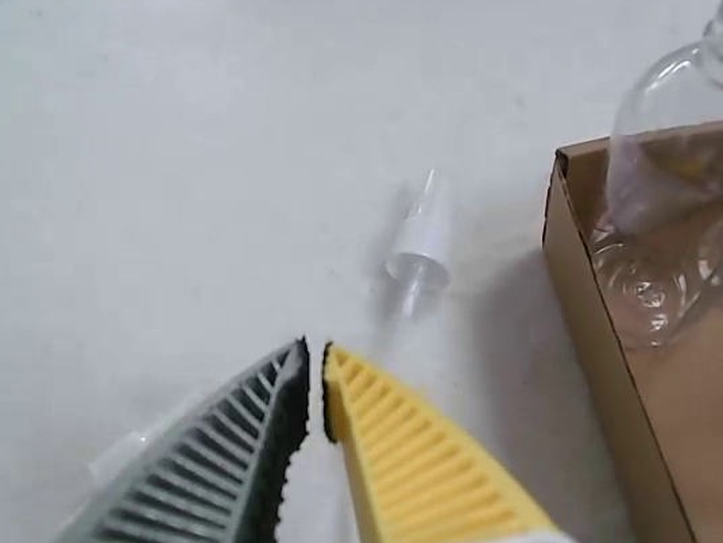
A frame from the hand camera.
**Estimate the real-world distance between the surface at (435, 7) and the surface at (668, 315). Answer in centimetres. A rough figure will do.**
Around 19 centimeters.

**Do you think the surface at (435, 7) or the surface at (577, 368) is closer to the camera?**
The surface at (577, 368).

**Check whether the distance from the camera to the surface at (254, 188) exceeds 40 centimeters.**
No.

